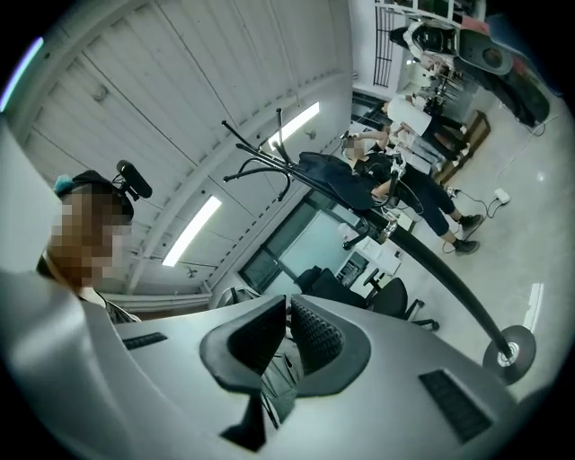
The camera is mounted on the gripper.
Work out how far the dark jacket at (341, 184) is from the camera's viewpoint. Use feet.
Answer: 1.1 ft
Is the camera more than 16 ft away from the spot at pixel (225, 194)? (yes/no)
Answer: no
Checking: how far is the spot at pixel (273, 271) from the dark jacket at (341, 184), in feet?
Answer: 10.1 ft
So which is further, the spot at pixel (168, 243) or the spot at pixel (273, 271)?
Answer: the spot at pixel (273, 271)
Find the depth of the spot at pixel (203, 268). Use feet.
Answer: 8.7 ft
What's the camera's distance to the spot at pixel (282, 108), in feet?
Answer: 5.1 ft
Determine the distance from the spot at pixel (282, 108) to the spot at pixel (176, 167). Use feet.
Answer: 5.3 ft
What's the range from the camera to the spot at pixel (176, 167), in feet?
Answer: 4.1 ft
